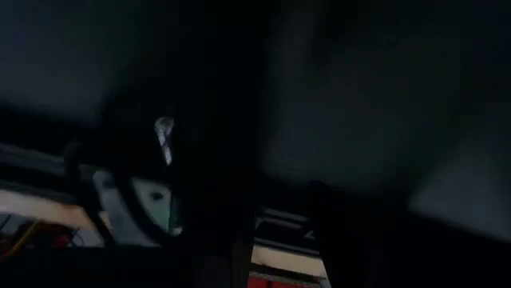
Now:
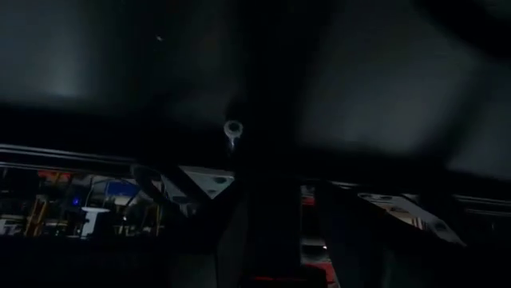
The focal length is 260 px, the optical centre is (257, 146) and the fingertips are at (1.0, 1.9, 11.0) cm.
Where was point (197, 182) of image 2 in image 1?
[141, 194]
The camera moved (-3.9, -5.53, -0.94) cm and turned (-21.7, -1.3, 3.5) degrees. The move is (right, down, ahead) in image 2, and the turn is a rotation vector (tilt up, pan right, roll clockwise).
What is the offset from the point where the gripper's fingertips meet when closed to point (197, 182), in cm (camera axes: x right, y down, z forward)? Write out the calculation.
Same point in image 1: (141, 194)
Lens distortion: small
With the camera's turn undone = (141, 194) rotated by (21.7, 1.3, -3.5) degrees = (148, 101)
Parallax in y = 101 - 182 = -81 px
Pixels from centre = 101 - 146 = -45 px
Depth = (focal length * move down - pixels from centre * move ahead) / parallax = (260 * (-5.53) - (-45) * (-0.94)) / (-81) = (-1437.8 - 42.3) / (-81) = -1480.1 / (-81) = 18.3 cm
Right of the camera = (x - centre x) * depth / focal length = (197 - 257) * 18.3 / 260 = -4.2 cm
Down from the camera = (y - centre y) * depth / focal length = (182 - 146) * 18.3 / 260 = 2.5 cm
Offset = (right, down, depth) - fingertips = (-4.2, 2.5, 18.3) - (1.0, 1.9, 11.0) = (-5.2, 0.6, 7.3) cm
Would closing now pinch that exact spot? no
